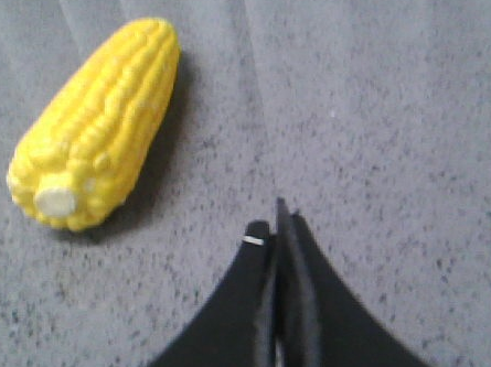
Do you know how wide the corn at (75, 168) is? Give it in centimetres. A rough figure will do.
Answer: 5 cm
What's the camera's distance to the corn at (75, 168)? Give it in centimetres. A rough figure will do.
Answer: 21 cm
